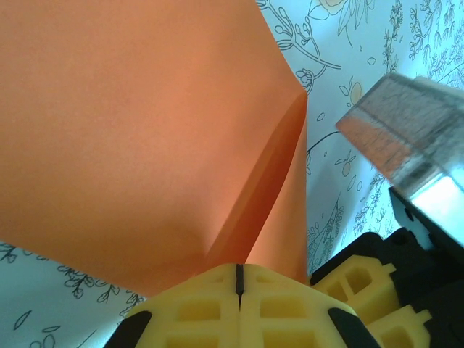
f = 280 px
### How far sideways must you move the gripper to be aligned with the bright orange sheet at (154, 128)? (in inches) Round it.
Left by 1 inch

